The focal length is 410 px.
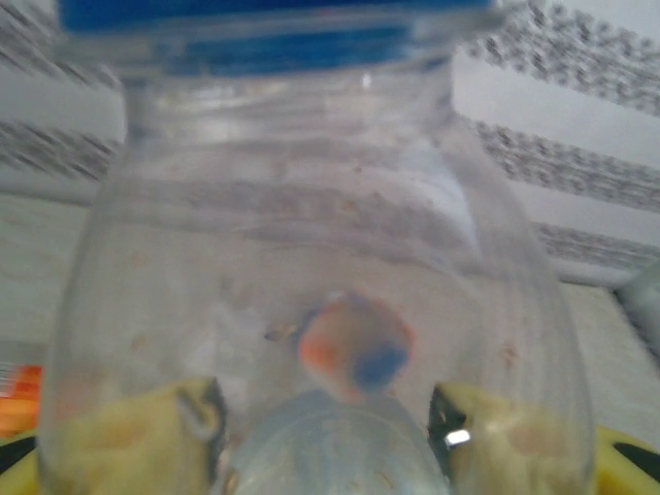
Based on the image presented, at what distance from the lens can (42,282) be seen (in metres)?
0.447

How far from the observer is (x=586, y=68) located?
1.467 feet

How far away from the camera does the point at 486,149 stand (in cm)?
52.0

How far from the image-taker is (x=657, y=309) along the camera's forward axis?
737mm

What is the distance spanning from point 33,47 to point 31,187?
0.189 m

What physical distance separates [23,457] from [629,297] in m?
0.954

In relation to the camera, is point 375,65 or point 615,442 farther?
point 375,65

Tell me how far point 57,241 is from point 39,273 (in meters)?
0.049

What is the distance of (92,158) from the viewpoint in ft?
1.599

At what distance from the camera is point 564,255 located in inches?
27.63

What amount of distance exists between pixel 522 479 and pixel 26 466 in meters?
0.069

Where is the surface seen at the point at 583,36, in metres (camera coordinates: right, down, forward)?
(0.272, -0.224, 0.420)

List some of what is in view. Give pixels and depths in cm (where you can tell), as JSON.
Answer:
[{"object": "blue cap", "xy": [279, 25], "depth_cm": 27.1}, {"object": "clear plastic bottle", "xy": [321, 259]}]

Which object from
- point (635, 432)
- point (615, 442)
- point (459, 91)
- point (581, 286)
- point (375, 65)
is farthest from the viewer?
point (581, 286)

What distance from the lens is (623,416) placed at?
569mm

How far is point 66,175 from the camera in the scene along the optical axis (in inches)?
19.76

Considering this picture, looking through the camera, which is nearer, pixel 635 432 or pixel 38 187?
pixel 38 187

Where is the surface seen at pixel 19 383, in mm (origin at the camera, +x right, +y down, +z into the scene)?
(-246, 107, 324)
